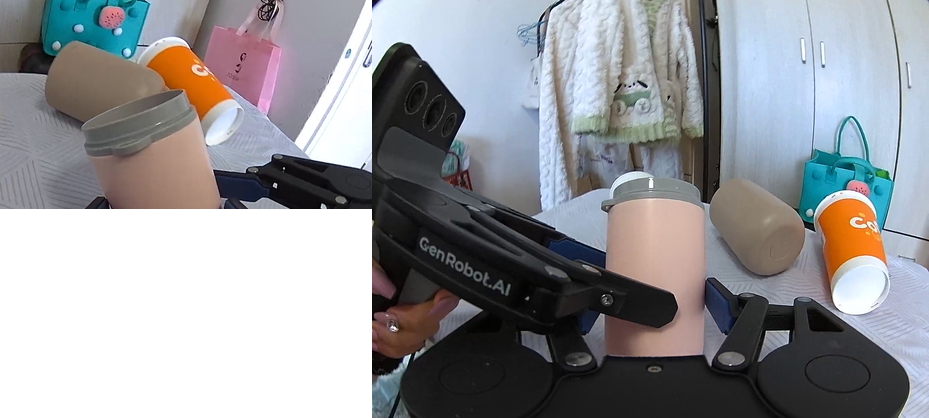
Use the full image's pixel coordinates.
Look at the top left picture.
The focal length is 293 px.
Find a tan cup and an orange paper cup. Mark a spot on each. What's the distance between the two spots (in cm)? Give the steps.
Tan cup: at (98, 85), depth: about 26.1 cm
Orange paper cup: at (196, 86), depth: about 32.7 cm
Difference in the image plane: about 9.7 cm
Depth difference = 32.7 - 26.1 = 6.6 cm
Total distance = sqrt(difference in the image plane^2 + depth difference^2) = sqrt(9.7^2 + 6.6^2) = 11.7 cm
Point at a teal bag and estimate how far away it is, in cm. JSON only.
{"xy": [92, 11], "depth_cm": 73.1}
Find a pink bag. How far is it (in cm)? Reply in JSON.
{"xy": [246, 65], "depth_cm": 97.2}
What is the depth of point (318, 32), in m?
0.797
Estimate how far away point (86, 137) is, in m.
0.132
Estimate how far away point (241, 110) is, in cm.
32.7
